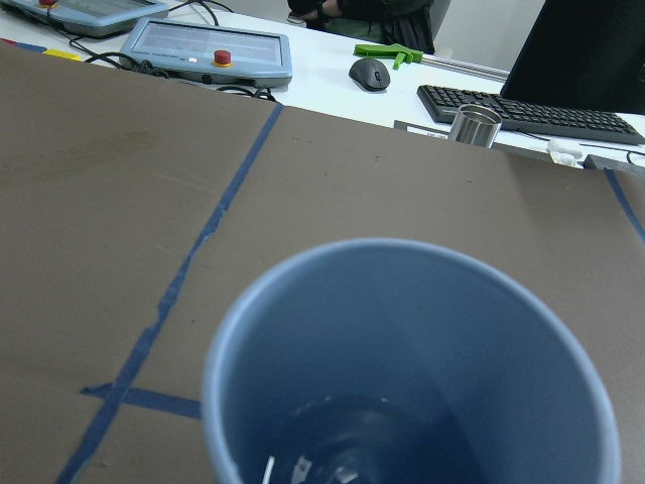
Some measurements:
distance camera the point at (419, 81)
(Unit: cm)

The point at (419, 81) sits about 99.3 centimetres away.

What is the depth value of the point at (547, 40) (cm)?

Estimated at 54.5 centimetres.

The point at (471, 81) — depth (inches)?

41.5 inches or so.

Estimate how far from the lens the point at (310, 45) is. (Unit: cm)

The camera is 104.6 centimetres from the point at (310, 45).

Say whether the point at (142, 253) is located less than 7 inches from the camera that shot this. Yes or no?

no

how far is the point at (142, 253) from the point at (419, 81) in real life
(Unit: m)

Somewhere around 0.818 metres.

